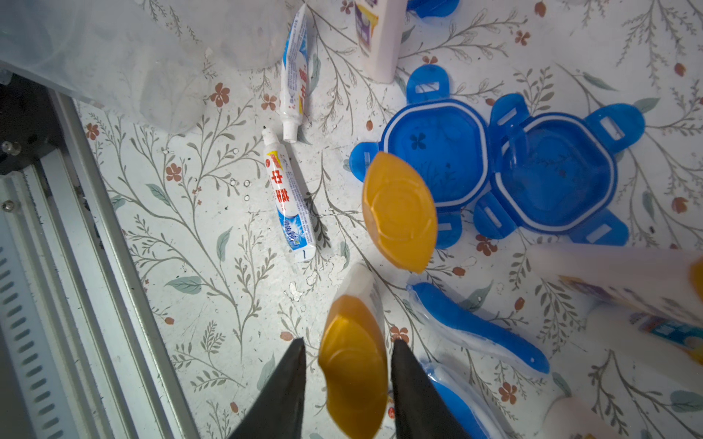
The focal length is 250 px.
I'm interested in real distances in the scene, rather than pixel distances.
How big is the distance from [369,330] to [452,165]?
15.6 centimetres

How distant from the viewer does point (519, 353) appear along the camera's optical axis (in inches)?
6.84

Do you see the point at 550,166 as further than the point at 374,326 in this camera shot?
Yes

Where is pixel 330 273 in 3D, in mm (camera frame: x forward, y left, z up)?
(204, 15, -46)

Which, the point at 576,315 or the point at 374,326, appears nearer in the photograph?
the point at 374,326

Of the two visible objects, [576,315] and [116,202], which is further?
[116,202]

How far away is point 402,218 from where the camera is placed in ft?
0.268

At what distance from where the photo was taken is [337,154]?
0.210 m

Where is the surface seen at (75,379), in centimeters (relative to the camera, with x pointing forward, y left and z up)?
(21.4, 23.8, -13.4)

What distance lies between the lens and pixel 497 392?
0.187 metres

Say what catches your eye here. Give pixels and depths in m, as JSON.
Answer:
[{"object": "desk", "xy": [212, 288], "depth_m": 0.213}, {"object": "standing orange-capped bottle", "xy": [354, 372], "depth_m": 0.081}]

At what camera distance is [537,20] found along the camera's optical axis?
0.660ft

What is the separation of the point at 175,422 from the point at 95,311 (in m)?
0.117

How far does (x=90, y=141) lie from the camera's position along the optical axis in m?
0.233

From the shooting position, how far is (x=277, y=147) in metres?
0.198

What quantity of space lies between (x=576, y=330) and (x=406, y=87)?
21.8 centimetres

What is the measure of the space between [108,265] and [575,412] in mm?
396

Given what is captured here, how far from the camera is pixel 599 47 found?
0.639ft
